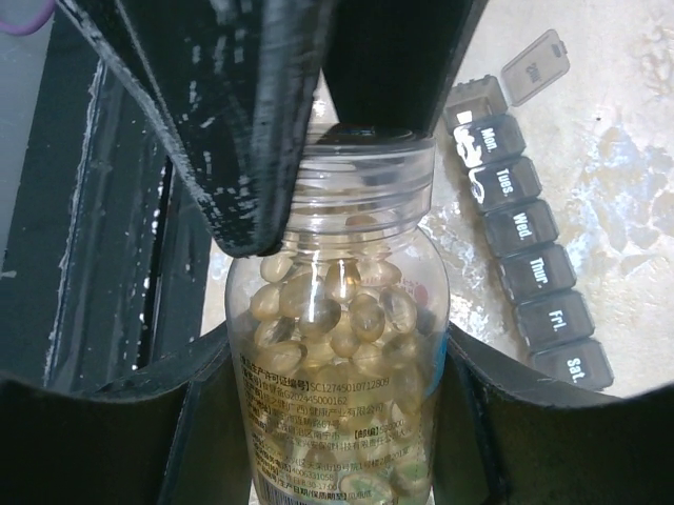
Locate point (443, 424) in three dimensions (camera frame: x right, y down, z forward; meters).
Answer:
(0.024, 0.040, 0.100)

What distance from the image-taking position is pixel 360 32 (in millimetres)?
90

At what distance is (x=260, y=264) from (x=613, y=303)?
25.1cm

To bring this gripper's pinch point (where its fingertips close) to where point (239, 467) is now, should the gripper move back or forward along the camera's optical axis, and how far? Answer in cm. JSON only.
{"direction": "back", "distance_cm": 4.8}

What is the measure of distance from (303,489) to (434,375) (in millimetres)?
37

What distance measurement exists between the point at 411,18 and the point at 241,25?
4.9cm

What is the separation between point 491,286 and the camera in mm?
261

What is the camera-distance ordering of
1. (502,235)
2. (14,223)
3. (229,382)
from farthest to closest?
1. (14,223)
2. (502,235)
3. (229,382)

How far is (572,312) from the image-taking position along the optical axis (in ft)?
0.762

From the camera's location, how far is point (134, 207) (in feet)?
0.963

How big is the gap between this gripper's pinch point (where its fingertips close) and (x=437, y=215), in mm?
145

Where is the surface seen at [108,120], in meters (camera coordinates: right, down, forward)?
(-0.176, -0.103, 0.304)

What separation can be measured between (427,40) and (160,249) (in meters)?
0.261

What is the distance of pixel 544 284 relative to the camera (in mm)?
236

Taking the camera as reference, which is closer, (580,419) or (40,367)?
(580,419)

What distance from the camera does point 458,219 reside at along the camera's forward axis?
0.886ft

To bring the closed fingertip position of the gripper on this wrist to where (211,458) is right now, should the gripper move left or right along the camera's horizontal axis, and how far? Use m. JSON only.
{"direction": "left", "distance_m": 0.025}

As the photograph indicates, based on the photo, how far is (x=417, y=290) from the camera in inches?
3.09

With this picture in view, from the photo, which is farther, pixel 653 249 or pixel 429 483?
pixel 653 249

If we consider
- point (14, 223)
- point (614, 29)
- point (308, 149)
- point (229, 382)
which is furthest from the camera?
point (14, 223)

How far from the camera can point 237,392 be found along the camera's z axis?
0.318 feet

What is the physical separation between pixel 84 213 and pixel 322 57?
30.6cm

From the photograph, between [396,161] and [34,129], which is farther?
[34,129]

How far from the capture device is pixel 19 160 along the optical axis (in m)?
0.305

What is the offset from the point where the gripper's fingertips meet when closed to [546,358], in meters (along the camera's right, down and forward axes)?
(0.113, 0.038, 0.080)

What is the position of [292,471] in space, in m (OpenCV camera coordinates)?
(-0.011, 0.045, 0.087)

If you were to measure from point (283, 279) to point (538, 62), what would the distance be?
23.2cm
